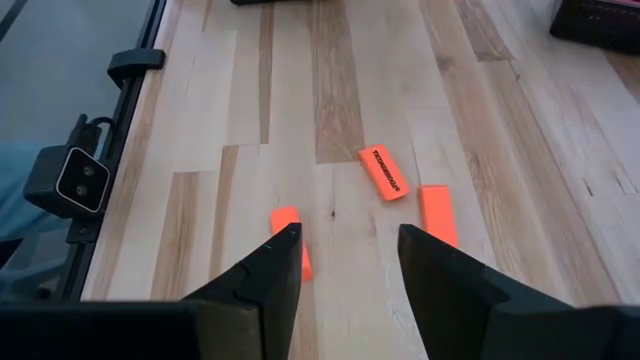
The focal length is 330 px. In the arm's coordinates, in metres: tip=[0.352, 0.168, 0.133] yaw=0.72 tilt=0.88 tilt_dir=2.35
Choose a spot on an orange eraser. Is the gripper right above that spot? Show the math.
Orange eraser: at (385, 174)
Going straight down, the gripper lands at: (348, 308)
Gap right in the picture ≈ 0.034 m
Gap up in the picture ≈ 0.104 m
Picture right, in the arm's axes = (cos(yaw), sin(yaw)) = (cos(0.72), sin(0.72)) = (0.752, 0.659)
Picture up, in the arm's axes = (-sin(yaw), cos(yaw)) = (-0.659, 0.752)
Move = gap right * picture right + gap up * picture up = 0.034 * (0.752, 0.659) + 0.104 * (-0.659, 0.752) = (-0.043, 0.101) m
New position = tip + move = (0.352, 0.168) + (-0.043, 0.101) = (0.309, 0.269) m
Distance to move = sqrt((-0.043)^2 + 0.101^2) = 0.110 m
Lined up (within 0.02 m)? 0.110 >= 0.02, so no
